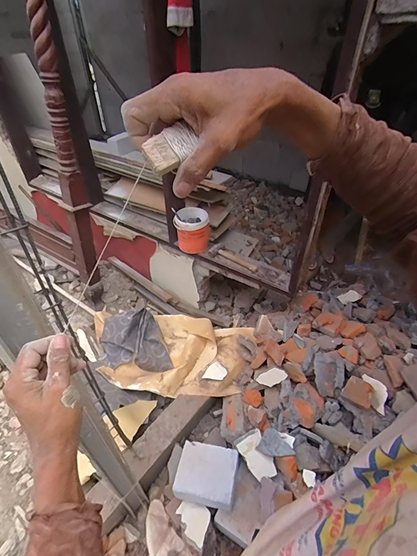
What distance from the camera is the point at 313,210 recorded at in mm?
1127

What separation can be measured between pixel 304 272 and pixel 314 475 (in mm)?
846

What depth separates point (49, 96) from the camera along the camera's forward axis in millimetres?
1331

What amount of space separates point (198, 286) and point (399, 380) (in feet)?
3.784

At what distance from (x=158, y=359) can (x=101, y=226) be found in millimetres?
1021

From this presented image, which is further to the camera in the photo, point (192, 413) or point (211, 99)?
point (192, 413)

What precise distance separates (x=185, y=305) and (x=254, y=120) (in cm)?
188.7

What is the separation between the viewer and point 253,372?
1.580 m

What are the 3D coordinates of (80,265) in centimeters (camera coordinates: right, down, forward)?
(-82.3, -8.1, 195.1)

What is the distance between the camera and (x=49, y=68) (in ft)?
4.143

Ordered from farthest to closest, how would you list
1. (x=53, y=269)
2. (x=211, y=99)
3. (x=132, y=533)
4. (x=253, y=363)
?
1. (x=53, y=269)
2. (x=253, y=363)
3. (x=132, y=533)
4. (x=211, y=99)

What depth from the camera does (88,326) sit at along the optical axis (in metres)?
1.955

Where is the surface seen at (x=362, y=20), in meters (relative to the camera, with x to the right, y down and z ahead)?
(0.407, -0.681, 0.802)

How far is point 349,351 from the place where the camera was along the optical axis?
4.795ft

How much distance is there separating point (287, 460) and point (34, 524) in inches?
48.09

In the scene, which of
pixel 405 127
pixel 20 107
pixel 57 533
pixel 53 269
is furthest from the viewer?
pixel 53 269

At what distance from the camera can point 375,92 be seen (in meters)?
1.556

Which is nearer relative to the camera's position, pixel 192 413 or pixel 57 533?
pixel 57 533

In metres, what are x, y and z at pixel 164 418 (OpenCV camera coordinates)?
(-0.206, 0.663, 1.428)

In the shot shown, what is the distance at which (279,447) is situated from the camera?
127.7cm

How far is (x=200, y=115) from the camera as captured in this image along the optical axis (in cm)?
24.4

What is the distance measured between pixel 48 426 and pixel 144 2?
135.0cm

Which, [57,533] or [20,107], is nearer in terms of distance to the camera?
[57,533]
